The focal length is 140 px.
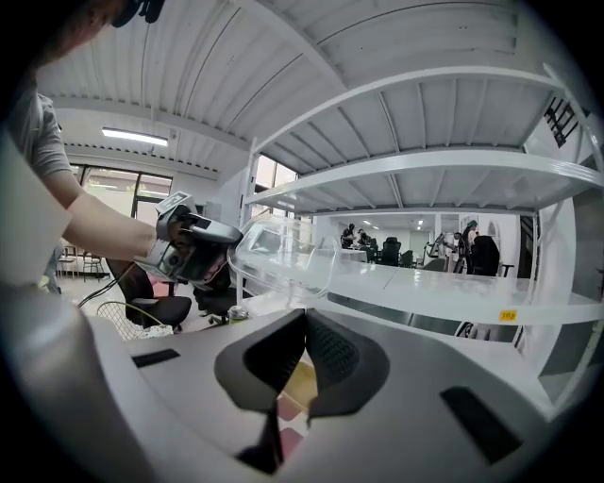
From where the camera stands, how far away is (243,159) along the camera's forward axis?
8.916ft

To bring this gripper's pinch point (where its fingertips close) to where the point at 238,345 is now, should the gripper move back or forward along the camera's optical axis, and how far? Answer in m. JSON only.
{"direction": "back", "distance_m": 0.054}

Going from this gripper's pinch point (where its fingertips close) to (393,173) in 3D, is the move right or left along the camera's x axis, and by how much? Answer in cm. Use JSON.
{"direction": "right", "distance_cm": 29.5}

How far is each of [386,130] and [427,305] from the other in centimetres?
94.0

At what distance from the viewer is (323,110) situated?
22.68 inches

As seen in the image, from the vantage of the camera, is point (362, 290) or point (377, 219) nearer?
point (362, 290)

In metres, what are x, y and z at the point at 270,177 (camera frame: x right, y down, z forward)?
(-1.256, -2.374, 5.068)

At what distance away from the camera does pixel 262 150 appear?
1.012 m

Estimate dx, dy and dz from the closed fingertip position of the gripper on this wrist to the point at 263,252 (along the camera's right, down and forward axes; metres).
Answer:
(-0.057, -0.034, 0.116)

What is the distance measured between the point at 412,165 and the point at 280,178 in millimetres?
5600

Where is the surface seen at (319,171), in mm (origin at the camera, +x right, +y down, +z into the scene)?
(155, -683, 1318)

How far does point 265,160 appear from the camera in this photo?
4.860 m

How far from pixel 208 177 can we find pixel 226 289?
3455mm

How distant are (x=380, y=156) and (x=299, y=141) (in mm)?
624

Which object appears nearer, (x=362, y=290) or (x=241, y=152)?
(x=362, y=290)

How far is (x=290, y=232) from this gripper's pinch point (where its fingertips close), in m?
0.148

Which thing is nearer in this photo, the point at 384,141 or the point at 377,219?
the point at 384,141

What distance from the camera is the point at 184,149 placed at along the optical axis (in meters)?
2.281

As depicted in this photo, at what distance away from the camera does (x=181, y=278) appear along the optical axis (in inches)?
7.61

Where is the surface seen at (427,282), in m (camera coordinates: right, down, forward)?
(0.516, 0.176, 0.476)

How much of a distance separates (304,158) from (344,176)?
0.817 m

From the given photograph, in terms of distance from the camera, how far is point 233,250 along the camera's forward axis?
212 millimetres

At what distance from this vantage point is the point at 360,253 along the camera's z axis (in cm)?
251.0

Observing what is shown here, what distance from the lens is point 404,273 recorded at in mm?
683

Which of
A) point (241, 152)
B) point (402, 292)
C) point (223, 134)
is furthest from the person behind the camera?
point (241, 152)

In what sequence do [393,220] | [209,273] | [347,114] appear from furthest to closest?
[393,220], [347,114], [209,273]

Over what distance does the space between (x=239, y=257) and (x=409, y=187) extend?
0.716 meters
